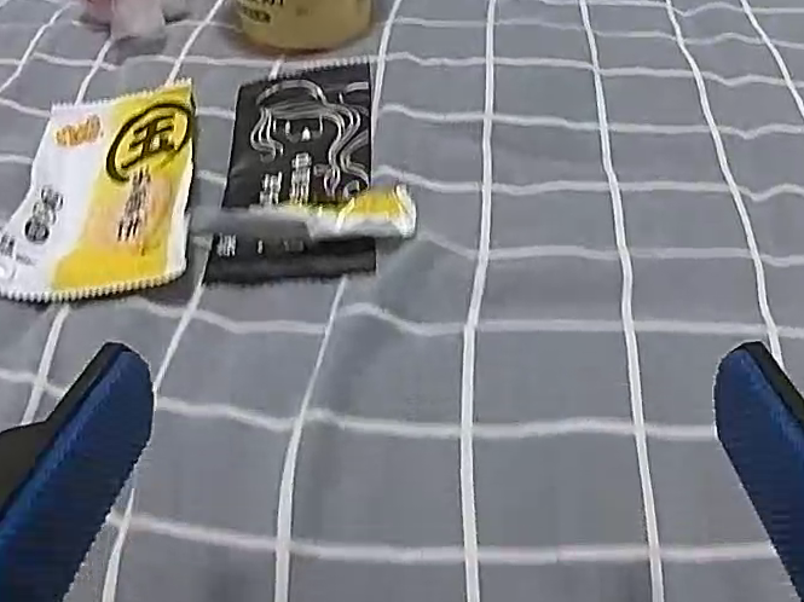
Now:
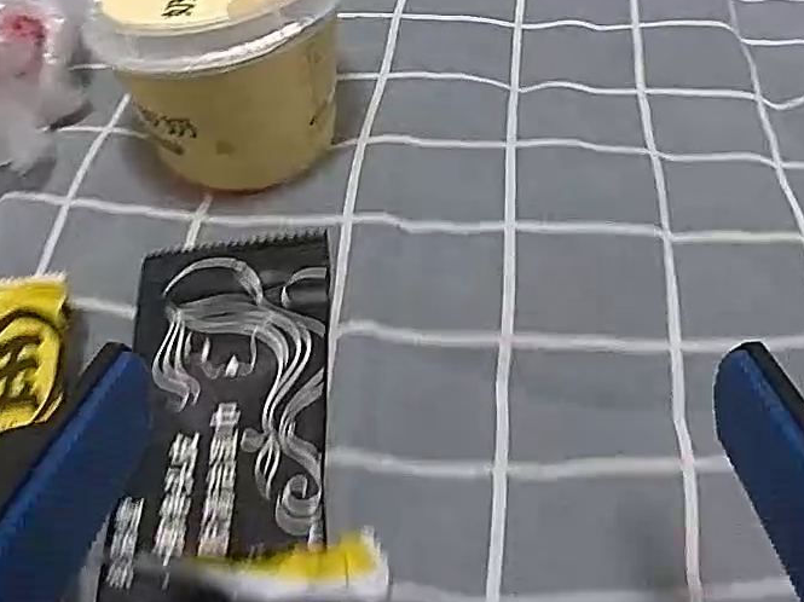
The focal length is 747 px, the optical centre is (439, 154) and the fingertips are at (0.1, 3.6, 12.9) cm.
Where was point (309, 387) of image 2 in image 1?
[359, 139]
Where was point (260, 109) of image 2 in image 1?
out of view
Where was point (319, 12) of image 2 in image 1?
out of view
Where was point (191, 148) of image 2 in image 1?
[277, 14]
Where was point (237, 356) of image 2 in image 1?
[309, 127]
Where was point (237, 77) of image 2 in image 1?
out of view
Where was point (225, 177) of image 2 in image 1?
[297, 39]
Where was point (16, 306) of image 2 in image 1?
[151, 103]
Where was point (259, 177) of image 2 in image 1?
[320, 39]
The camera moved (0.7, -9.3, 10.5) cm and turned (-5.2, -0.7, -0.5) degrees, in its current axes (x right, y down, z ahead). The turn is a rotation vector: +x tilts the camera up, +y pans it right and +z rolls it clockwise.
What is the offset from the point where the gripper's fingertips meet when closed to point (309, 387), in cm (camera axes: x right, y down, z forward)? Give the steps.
Match in image 1: (359, 139)
Lens distortion: small
With the camera's turn undone = (359, 139) rotated by (5.2, 0.7, 0.5) degrees = (368, 70)
Parallax in y = 70 - 387 = -317 px
Pixels from centre = 70 - 154 = -84 px
Depth = (focal length × move down - pixels from centre × move ahead) / parallax = (747 × (-9.3) - (-84) × 10.5) / (-317) = (-6947.1 - (-882)) / (-317) = -6065.1 / (-317) = 19.1 cm
Right of the camera ≈ -3.5 cm
Down from the camera ≈ 6.2 cm
From the fingertips = (right, down, depth) - fingertips = (-3.5, 6.2, 19.1) - (0.1, 3.6, 12.9) = (-3.6, 2.6, 6.2) cm
Is that point where the fingertips would close? no
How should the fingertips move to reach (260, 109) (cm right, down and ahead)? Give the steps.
Match in image 1: out of view, so can't triangulate
Depth ≈ 21.2 cm
Right of the camera = (x - centre x) × depth / focal length = (260 - 439) × 21.2 / 747 = -5.1 cm
Down from the camera = (y - centre y) × depth / focal length = (109 - 154) × 21.2 / 747 = -1.3 cm
From the fingertips = (right, down, depth) - fingertips = (-5.1, -1.3, 21.2) - (0.1, 3.6, 12.9) = (-5.2, -4.9, 8.3) cm
Is that point where the fingertips would close? no
